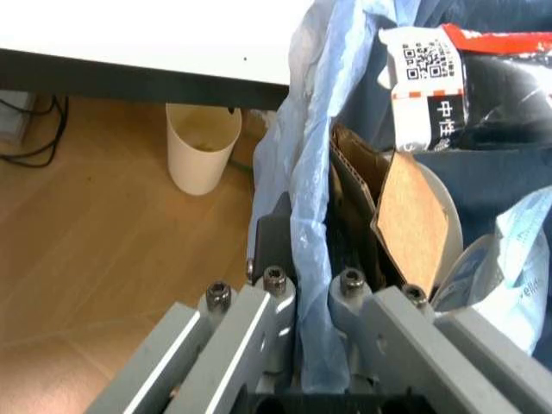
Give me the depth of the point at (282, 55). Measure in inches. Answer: 8.9 inches
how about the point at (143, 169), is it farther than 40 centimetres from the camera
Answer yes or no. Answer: Yes
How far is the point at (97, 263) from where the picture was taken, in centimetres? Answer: 81.3 centimetres
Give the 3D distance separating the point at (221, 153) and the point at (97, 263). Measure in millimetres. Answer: 436 millimetres
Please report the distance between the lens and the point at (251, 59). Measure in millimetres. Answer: 210 millimetres
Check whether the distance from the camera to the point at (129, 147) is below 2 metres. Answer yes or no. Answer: Yes
